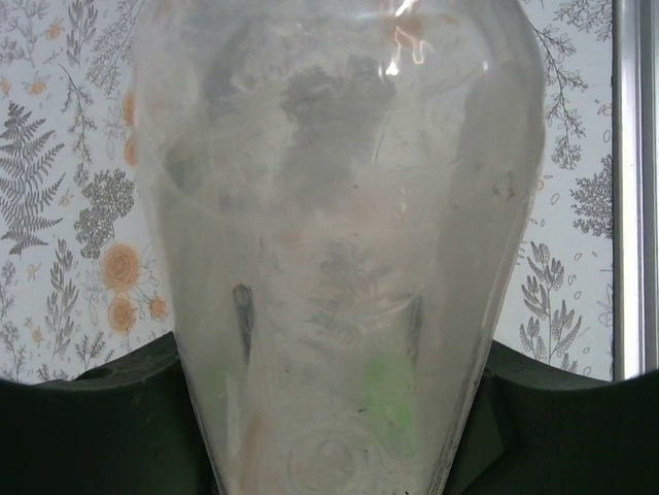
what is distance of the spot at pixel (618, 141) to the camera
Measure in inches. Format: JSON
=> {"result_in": 10.2}
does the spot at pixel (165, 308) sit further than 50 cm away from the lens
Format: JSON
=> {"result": false}
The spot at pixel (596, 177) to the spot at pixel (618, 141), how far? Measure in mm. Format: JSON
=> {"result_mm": 27}
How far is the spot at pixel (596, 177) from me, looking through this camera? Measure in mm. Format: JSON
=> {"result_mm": 260}
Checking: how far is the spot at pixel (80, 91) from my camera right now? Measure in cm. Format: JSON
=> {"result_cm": 38.4}
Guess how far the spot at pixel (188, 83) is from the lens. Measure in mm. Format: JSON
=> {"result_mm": 324}
